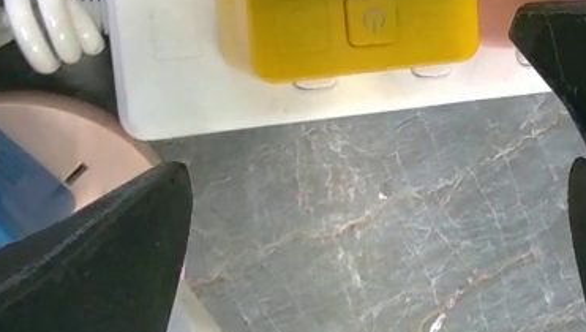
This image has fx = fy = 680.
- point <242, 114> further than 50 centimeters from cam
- no
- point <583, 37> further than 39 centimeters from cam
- no
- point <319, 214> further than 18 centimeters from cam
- yes
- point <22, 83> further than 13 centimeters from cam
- yes
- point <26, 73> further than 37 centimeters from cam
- no
